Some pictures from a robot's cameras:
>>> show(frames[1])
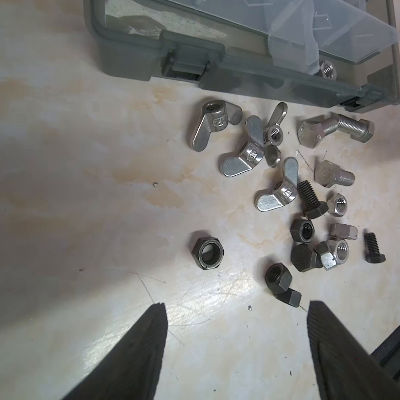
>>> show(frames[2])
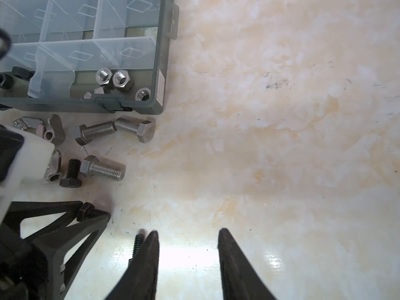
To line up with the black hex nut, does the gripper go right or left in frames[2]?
left
